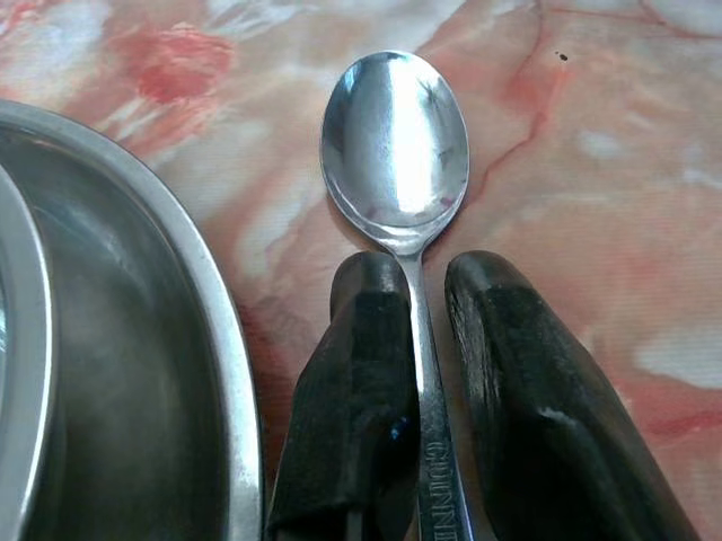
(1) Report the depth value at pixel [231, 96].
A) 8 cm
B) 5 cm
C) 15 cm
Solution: C)
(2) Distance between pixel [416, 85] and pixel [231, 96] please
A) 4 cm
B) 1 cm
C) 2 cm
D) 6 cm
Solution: D)
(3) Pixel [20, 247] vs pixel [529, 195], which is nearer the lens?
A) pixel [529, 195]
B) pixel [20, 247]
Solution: B)
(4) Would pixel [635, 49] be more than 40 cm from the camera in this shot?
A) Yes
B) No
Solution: B)
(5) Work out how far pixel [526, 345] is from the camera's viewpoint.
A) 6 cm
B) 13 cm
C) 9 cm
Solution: A)
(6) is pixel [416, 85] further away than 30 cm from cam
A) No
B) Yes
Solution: A)
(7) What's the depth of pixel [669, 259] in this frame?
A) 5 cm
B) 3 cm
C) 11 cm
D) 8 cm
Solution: C)
